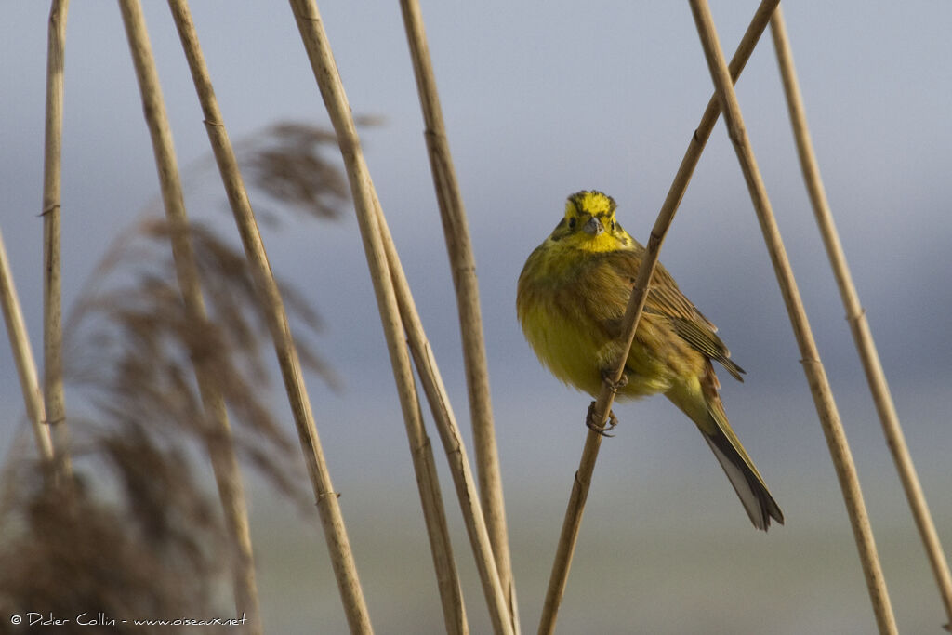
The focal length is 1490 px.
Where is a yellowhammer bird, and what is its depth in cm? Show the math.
Position in the image: (659, 349)
Endpoints: (548, 240), (782, 522)
Span in the image = √((782 - 548)² + (522 - 240)²) = 366 px
Actual span ≈ 14.0 cm
Distance = focal length · actual span / span in the image = 1490 · 14.0 / 366 = 57.0 cm
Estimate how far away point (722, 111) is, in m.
0.39
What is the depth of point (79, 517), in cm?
31.1
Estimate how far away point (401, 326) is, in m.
0.40
